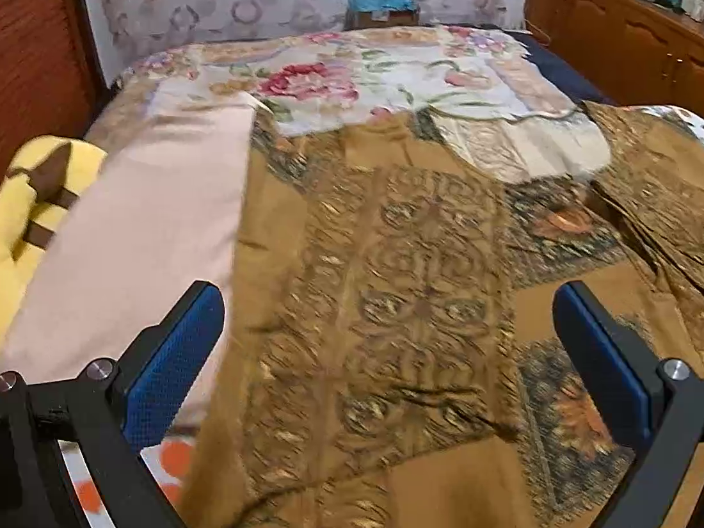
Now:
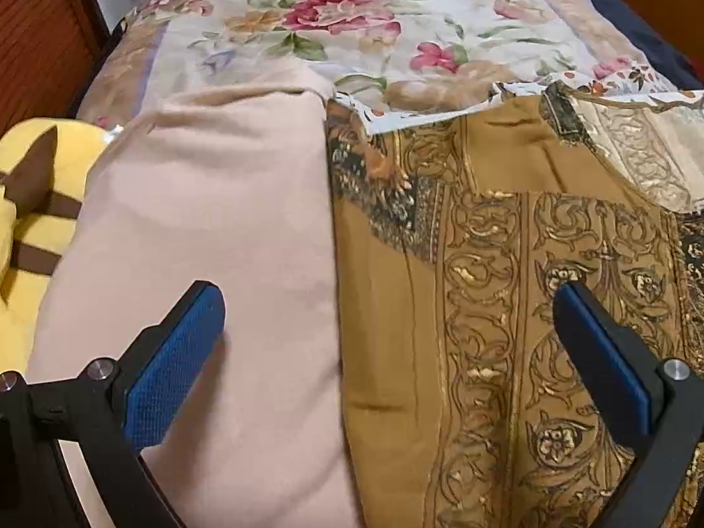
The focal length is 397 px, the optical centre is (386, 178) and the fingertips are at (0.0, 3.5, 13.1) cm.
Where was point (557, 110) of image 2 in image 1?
[420, 122]
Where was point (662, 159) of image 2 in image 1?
[507, 151]
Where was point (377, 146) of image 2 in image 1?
[287, 140]
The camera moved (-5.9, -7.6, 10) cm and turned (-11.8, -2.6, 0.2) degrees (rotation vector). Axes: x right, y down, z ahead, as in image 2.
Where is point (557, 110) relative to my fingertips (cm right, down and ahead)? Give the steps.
Same point in image 1: (420, 122)
Lens distortion: too large to triangulate
Depth by eye ≈ 22.4 cm
Right of the camera ≈ 10.4 cm
Down from the camera ≈ -4.1 cm
From the fingertips = (right, down, depth) - fingertips = (10.4, -4.1, 22.4) - (0.0, 3.5, 13.1) = (10.4, -7.6, 9.3) cm
Between the fingers? no
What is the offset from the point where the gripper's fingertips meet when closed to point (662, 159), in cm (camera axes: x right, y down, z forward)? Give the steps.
Same point in image 1: (507, 151)
Lens distortion: too large to triangulate
Depth by eye ≈ 20.6 cm
Right of the camera ≈ 17.5 cm
Down from the camera ≈ -1.2 cm
From the fingertips = (right, down, depth) - fingertips = (17.5, -1.2, 20.6) - (0.0, 3.5, 13.1) = (17.5, -4.7, 7.5) cm
Between the fingers? no
